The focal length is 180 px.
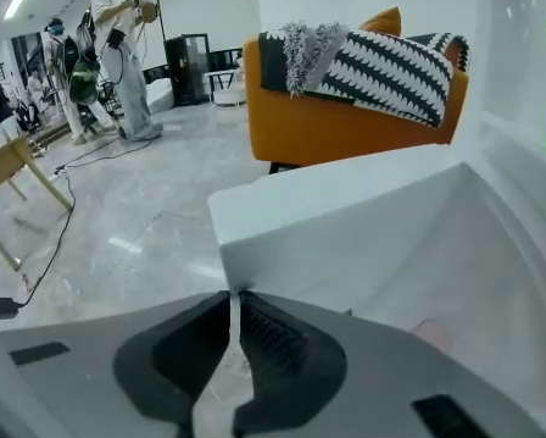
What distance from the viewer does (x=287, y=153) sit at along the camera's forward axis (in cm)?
59.2

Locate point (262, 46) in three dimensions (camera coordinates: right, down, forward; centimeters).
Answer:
(-0.7, -45.1, 37.2)

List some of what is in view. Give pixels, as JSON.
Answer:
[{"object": "door", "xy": [365, 215]}]

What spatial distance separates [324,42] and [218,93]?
226.6cm

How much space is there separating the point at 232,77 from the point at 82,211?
8.971ft

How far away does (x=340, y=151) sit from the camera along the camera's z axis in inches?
21.82

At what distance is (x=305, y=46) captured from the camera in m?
0.34

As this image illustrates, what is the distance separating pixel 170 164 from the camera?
94.6cm

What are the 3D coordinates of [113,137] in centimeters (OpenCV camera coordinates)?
(-176.5, -91.4, 147.0)

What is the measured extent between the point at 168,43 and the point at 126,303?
3.26m

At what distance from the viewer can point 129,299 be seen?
0.39m

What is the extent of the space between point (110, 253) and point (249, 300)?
0.67 m

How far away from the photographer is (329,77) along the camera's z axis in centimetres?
37.7

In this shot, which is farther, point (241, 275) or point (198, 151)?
point (198, 151)

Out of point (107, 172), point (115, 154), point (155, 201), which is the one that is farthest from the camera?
point (115, 154)

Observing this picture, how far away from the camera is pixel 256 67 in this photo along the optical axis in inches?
16.33

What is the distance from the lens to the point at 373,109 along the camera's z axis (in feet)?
1.40

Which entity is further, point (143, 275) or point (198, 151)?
point (198, 151)
